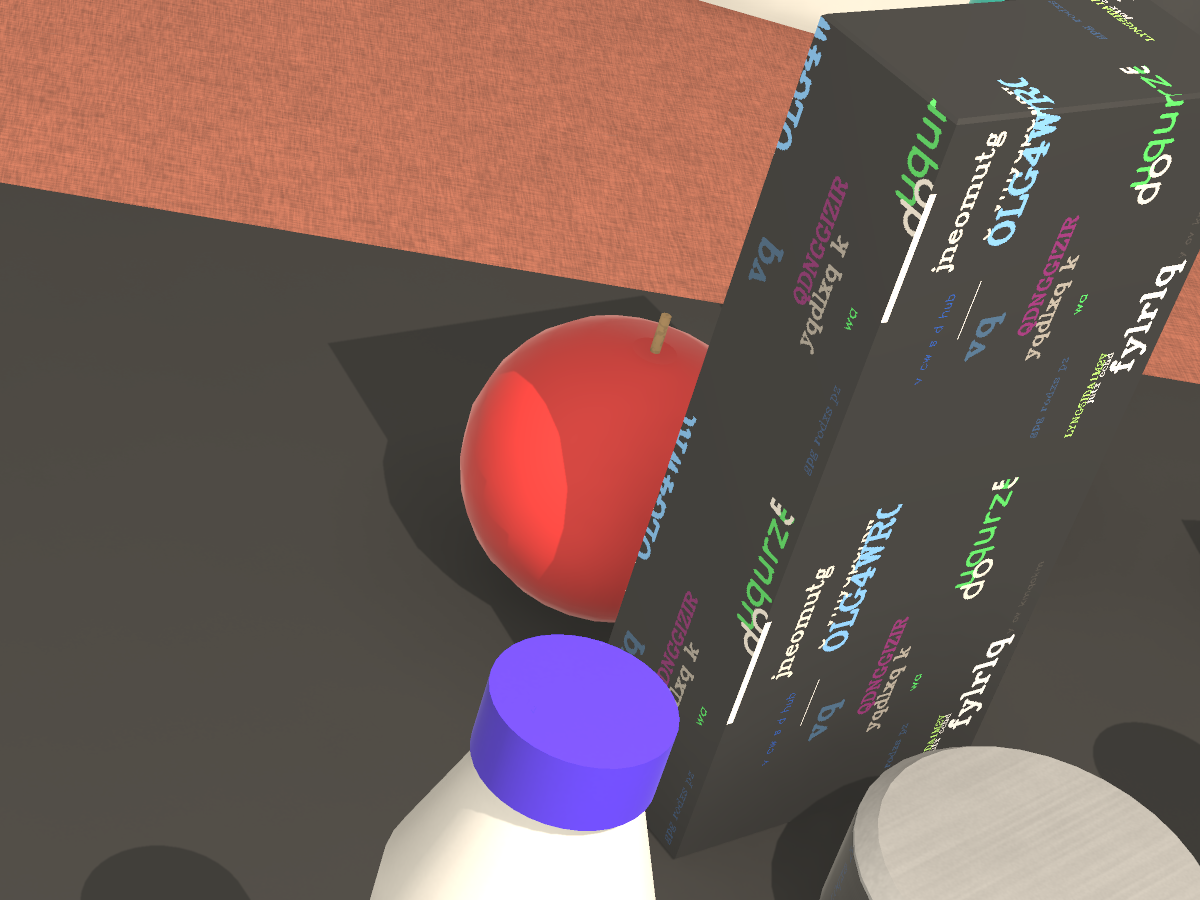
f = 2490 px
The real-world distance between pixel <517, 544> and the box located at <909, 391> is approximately 128mm.
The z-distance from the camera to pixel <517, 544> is 588mm.
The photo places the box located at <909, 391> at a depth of 495mm.
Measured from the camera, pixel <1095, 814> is 552mm away.
